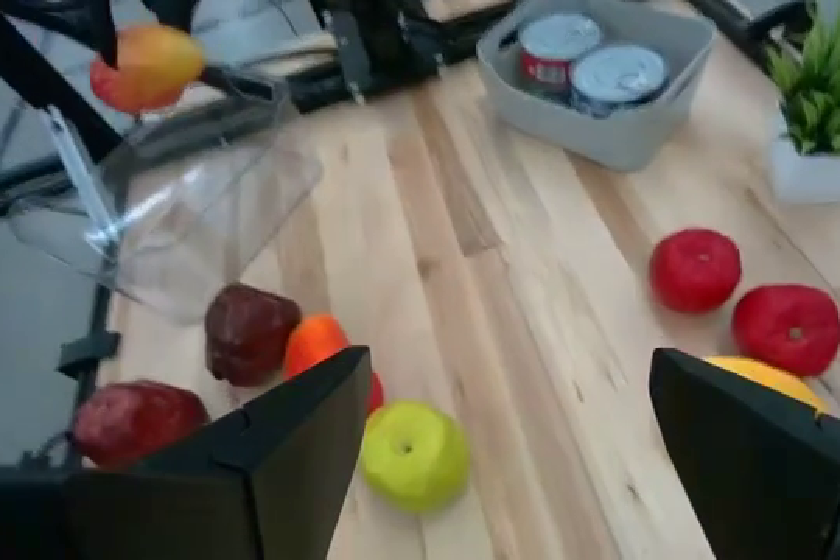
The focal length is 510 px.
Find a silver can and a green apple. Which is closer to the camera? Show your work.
Silver can: pixel (621, 75), depth: about 45.0 cm
Green apple: pixel (417, 451), depth: about 31.6 cm
Compare the depths: 31.6 < 45.0
Closer: green apple
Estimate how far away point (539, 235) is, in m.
0.467
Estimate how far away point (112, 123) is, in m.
0.615
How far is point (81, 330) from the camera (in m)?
0.508
